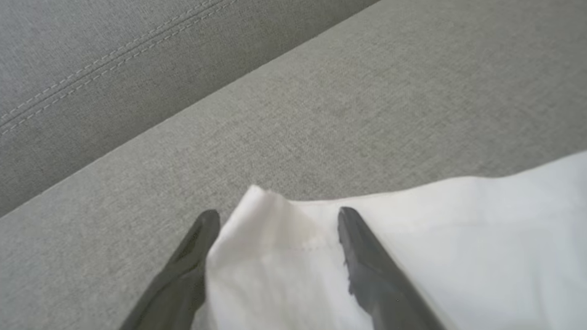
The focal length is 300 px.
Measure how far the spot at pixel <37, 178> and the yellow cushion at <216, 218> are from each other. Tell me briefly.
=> I don't see a yellow cushion.
